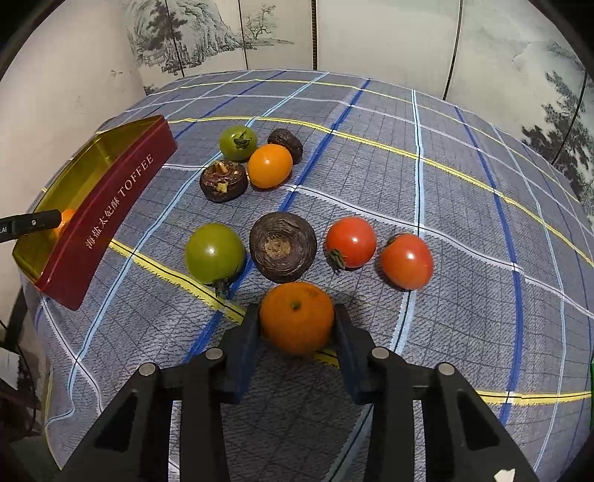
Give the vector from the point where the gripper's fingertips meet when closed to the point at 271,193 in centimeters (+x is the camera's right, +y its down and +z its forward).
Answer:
(-2.1, -8.4, 5.2)

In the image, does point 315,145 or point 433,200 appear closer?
point 433,200

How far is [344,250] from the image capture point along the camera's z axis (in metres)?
0.126

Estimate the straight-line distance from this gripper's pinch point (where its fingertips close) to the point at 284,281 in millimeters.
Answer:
21

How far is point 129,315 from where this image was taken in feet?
0.416

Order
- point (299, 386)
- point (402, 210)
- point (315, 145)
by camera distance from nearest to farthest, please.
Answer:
point (299, 386)
point (402, 210)
point (315, 145)

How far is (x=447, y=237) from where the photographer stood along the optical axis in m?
0.151

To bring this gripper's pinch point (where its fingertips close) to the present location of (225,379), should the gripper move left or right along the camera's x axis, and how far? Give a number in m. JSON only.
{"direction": "left", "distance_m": 0.025}

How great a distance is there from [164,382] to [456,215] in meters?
0.229

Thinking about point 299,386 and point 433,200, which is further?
point 433,200

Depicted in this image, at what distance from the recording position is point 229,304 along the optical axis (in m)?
0.130

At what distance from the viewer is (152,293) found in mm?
136

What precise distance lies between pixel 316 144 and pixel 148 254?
0.631 ft

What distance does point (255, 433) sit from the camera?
9.0 cm

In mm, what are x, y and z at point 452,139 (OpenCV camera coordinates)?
(227, -161, 242)

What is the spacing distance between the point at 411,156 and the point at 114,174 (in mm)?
304

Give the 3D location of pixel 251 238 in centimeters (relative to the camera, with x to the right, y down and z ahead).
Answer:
(-2.5, -0.8, 13.1)

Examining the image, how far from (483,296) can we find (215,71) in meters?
1.476

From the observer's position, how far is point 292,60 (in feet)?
2.285

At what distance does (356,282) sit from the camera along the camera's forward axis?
0.137 meters

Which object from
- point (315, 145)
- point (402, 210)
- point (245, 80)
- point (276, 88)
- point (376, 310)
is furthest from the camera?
point (245, 80)

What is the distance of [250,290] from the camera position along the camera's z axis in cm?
13.5

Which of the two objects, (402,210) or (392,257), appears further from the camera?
(402,210)

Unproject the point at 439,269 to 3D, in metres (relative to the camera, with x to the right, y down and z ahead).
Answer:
(0.102, 0.013, 0.137)

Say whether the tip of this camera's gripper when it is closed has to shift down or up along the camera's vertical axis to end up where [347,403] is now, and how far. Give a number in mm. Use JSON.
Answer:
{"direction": "down", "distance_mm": 43}

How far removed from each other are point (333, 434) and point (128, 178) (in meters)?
0.265

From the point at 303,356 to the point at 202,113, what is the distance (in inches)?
14.73
